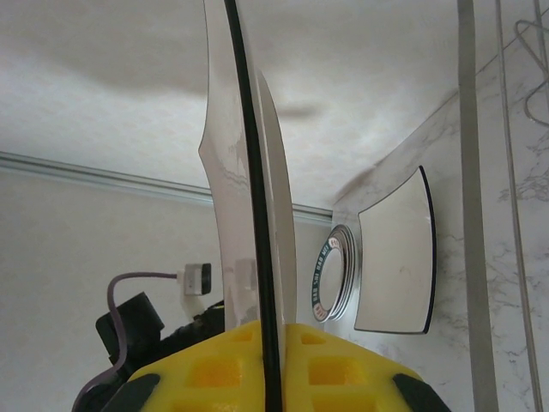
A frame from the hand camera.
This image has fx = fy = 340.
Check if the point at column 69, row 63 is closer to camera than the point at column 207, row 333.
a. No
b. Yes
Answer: a
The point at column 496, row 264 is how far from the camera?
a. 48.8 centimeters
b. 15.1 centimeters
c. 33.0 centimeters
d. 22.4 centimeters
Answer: c
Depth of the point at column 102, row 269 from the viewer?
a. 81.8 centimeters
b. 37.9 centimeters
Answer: a
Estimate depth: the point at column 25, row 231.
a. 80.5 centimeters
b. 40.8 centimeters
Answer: a
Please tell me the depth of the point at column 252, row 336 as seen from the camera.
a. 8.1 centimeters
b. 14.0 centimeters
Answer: a
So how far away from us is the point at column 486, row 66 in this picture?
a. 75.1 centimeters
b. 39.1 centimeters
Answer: b
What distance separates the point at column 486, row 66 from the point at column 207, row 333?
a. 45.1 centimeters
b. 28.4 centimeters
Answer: a
